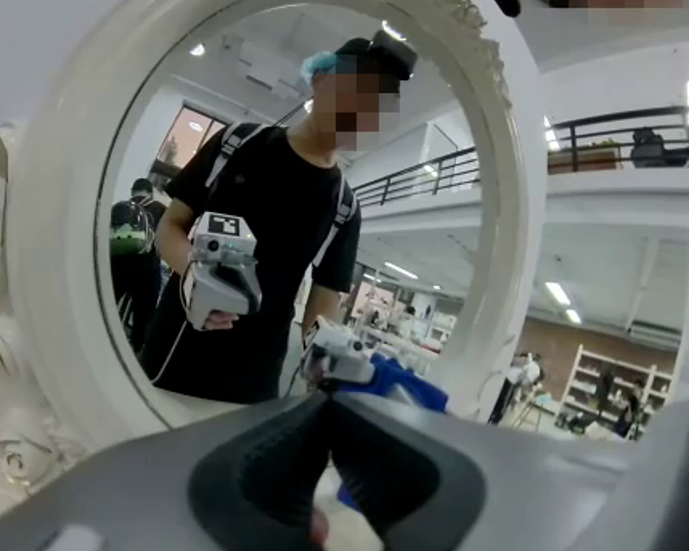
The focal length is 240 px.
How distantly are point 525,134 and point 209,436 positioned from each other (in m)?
0.674

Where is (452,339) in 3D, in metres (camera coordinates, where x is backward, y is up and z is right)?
(-0.344, -0.095, 0.161)

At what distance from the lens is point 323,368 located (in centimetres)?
26.6

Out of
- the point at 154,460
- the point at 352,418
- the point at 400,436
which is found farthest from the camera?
the point at 352,418

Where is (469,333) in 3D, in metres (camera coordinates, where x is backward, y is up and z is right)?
(-0.333, -0.084, 0.183)

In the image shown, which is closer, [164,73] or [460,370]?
[164,73]

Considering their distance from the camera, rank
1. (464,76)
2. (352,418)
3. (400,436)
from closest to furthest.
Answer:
(400,436) < (352,418) < (464,76)

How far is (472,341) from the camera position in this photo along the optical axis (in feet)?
1.075

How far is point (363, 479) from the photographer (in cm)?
8.3

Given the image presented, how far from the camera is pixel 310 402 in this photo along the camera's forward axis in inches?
3.80

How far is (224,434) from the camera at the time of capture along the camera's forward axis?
63mm

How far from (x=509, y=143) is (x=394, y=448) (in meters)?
0.412

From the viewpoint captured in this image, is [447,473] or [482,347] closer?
[447,473]

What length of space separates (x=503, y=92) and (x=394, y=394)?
17.00 inches

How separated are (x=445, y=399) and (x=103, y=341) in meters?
0.298

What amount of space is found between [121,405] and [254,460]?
146 mm

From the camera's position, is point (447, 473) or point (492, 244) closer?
point (447, 473)

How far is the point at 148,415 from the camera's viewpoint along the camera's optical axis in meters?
0.138

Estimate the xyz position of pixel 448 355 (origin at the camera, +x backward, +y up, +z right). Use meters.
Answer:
(-0.333, -0.116, 0.153)

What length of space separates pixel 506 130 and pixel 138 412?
0.531 metres

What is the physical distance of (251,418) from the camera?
0.077 meters

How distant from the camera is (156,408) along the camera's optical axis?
150mm

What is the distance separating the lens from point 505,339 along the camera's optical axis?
33.2 cm
